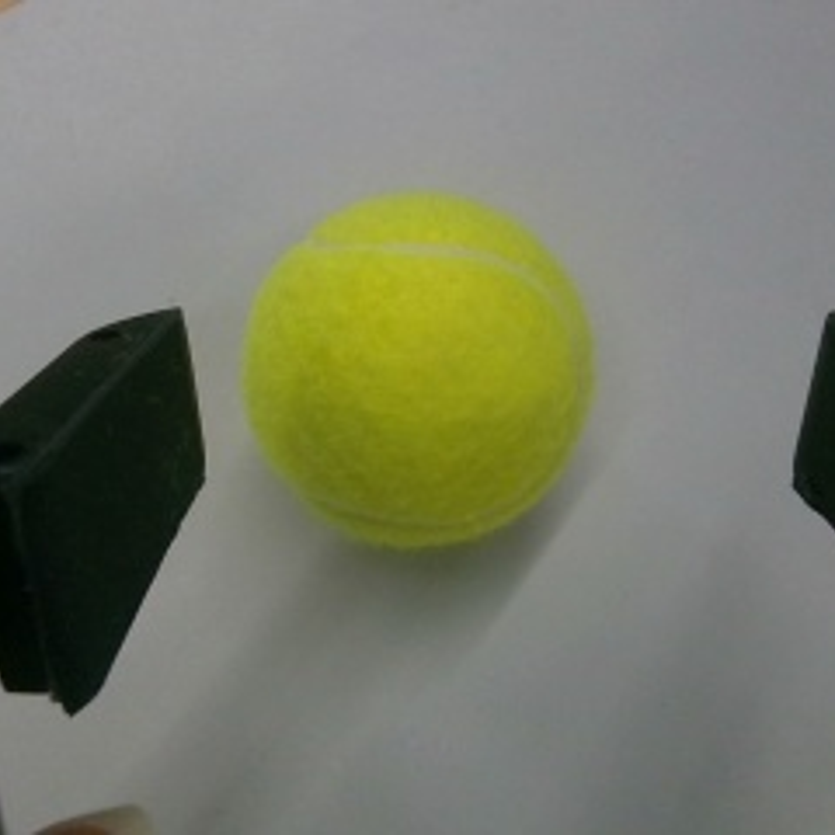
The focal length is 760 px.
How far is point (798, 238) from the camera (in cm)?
21.8
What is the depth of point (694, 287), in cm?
20.5
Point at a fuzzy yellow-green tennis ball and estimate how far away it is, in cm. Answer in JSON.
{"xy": [419, 332], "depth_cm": 11.6}
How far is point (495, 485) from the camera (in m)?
0.13
